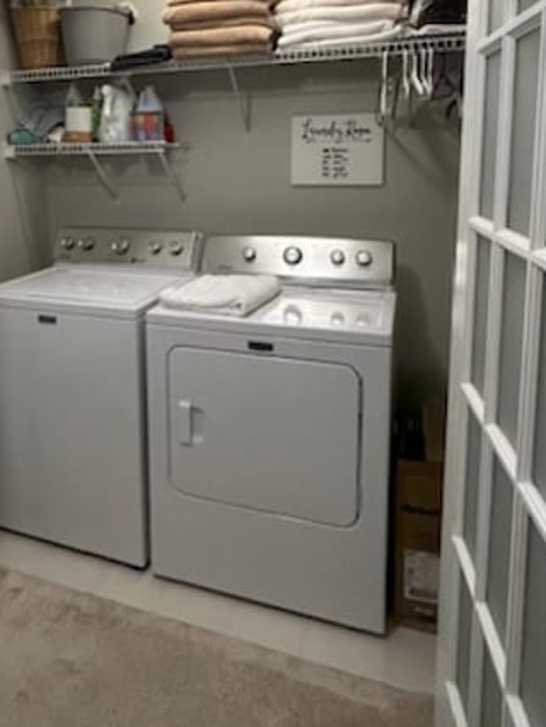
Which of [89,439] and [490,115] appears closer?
[490,115]

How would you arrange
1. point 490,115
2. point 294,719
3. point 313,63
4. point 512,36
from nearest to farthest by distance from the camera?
point 512,36, point 490,115, point 294,719, point 313,63

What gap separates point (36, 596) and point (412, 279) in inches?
67.0

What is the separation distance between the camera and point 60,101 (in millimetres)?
2318

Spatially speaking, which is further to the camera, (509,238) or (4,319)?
(4,319)

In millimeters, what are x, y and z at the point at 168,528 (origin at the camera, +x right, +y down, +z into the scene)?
(-360, 503, 2059)

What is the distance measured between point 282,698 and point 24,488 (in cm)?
105

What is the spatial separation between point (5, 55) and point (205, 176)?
975 millimetres

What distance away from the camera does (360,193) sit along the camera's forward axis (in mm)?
2248

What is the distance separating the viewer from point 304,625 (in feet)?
6.69

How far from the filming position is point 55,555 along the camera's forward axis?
2.22 metres

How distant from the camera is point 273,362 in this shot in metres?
1.76

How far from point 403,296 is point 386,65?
2.84ft

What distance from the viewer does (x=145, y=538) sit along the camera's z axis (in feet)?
6.96

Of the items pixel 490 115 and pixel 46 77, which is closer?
pixel 490 115

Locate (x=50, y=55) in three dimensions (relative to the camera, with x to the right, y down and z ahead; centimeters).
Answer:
(-90, -124, 206)

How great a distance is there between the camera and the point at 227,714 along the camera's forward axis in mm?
1742

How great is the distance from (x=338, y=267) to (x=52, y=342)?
1.06 metres

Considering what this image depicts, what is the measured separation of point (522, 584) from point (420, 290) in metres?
1.40

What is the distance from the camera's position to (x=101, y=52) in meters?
2.05

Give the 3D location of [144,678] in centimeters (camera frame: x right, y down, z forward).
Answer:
(-37, 81, 180)

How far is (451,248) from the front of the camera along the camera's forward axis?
225cm

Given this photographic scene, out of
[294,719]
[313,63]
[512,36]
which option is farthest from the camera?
[313,63]
